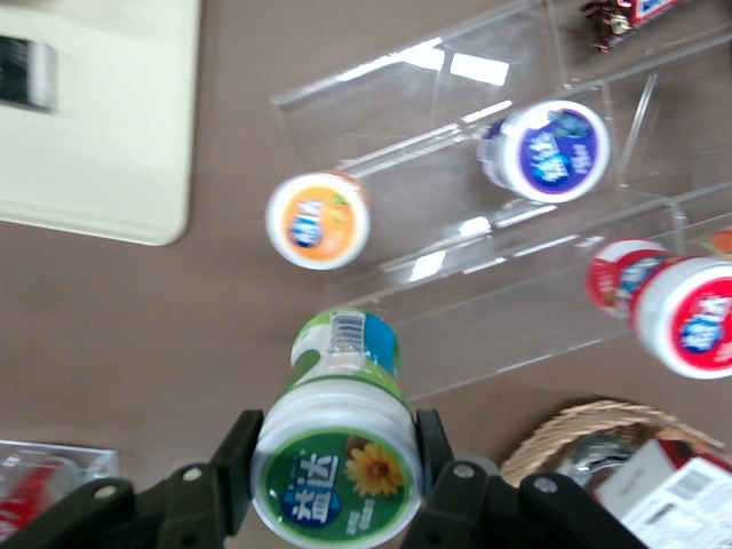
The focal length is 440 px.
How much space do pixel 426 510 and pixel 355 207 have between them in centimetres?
18.6

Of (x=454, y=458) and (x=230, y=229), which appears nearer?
(x=454, y=458)

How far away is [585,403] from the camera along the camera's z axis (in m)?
0.461

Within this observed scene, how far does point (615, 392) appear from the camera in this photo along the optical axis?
1.497 feet

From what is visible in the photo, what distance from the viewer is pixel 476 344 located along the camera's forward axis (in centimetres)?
44.8

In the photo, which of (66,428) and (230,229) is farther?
(66,428)

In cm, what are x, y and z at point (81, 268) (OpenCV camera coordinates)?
(-29.3, -0.7, 44.2)

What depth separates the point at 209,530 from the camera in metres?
0.080

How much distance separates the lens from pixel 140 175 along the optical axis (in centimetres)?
41.6

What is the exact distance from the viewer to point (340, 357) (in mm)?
164

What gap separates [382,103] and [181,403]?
0.374 meters

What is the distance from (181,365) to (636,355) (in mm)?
472

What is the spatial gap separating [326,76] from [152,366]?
13.55 inches

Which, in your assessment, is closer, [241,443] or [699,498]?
[241,443]

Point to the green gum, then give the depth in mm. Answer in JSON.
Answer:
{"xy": [335, 472], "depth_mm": 134}

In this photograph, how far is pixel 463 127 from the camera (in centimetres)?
39.7

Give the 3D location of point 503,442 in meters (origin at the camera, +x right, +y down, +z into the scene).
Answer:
(0.143, 0.181, 0.474)

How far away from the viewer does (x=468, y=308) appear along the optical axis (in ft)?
1.439
